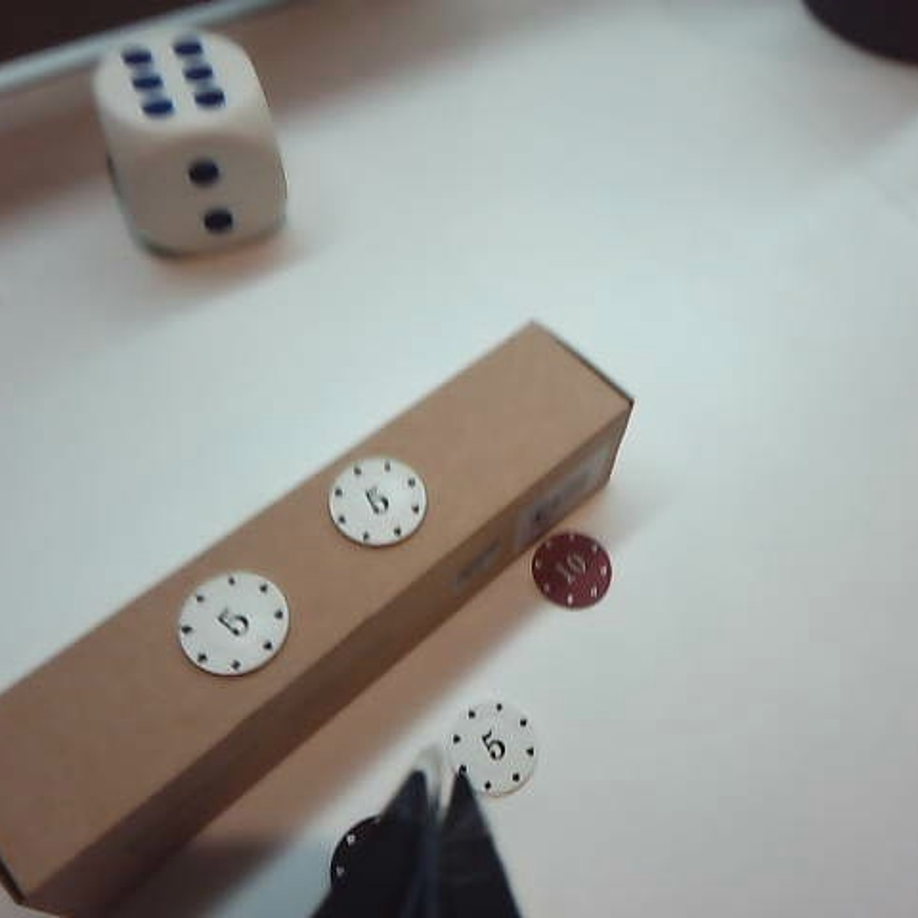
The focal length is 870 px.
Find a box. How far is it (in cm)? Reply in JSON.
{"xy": [102, 760], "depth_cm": 29.3}
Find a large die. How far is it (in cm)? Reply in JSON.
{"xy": [194, 163], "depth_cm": 43.9}
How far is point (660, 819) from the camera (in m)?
0.37
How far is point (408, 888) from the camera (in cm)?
8.1
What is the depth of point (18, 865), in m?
0.28
